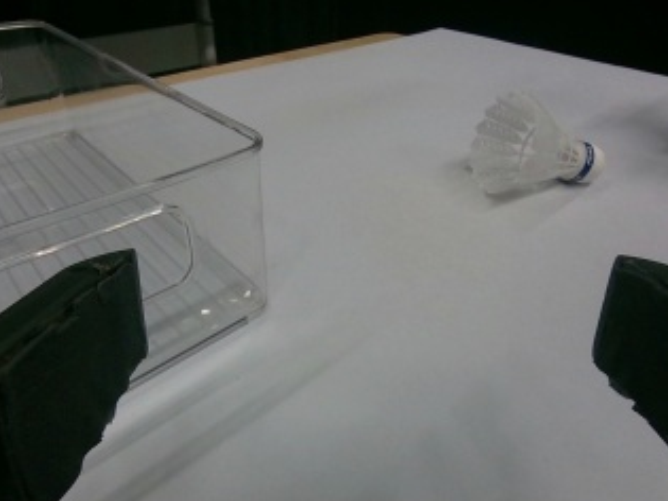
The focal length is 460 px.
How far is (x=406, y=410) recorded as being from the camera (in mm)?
167

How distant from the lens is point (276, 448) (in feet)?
0.500

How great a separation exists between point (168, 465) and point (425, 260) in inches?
5.88

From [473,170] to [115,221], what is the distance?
0.240 metres

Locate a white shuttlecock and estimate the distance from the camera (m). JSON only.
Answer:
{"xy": [526, 143], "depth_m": 0.270}

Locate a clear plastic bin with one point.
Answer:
(37, 211)

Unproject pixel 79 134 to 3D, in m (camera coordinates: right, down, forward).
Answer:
(-0.187, -0.085, 0.335)

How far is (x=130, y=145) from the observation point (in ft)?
0.855

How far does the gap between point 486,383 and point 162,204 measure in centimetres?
13.5

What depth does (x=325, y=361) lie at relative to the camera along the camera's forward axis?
0.182 meters

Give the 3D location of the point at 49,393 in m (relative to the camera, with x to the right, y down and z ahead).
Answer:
(-0.039, 0.020, 0.062)

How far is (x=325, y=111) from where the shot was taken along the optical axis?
39.6 cm

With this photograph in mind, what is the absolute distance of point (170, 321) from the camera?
0.557 feet

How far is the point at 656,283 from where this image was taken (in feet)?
0.249

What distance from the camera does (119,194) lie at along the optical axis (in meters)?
0.130

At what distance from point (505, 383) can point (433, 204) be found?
12.9cm

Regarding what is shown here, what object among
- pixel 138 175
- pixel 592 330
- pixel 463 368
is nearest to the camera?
pixel 463 368

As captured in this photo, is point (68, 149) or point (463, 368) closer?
point (463, 368)

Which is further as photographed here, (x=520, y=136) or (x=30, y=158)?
(x=30, y=158)
